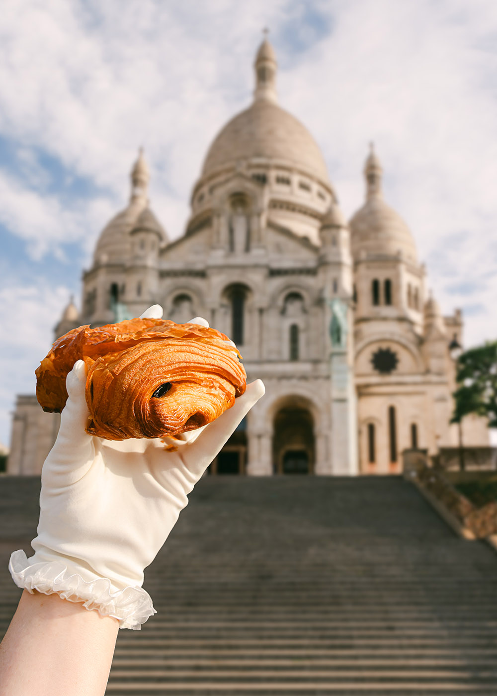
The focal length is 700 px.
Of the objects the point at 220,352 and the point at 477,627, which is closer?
the point at 220,352

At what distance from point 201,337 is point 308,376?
97.7ft

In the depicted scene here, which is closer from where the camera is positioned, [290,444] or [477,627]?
[477,627]

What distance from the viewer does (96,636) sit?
2.46 metres

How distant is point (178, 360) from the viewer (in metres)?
2.55

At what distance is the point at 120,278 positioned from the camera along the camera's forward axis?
46625 millimetres

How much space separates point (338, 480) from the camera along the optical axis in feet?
84.7

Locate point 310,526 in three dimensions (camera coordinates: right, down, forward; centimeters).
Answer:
(166, 475, 1870)

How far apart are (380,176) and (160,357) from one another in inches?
2134

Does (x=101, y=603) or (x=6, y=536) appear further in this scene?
(x=6, y=536)

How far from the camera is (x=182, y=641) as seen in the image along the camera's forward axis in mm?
11836

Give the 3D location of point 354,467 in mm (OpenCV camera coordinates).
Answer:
(4775, 5404, 31812)

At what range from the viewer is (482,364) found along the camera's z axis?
101ft

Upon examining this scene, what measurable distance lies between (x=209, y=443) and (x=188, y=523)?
17171 millimetres

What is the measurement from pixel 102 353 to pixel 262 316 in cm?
3247

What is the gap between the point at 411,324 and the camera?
4516 cm

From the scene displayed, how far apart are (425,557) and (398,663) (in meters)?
4.98

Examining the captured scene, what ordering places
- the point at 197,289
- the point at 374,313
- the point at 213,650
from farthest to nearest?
the point at 374,313, the point at 197,289, the point at 213,650

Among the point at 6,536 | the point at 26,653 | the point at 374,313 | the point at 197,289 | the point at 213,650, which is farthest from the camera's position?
the point at 374,313

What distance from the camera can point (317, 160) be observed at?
51.7 metres

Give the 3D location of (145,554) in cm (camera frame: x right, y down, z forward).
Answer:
(-38, 77, 263)

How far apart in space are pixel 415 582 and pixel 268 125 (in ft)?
139

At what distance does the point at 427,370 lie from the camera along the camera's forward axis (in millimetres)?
41781
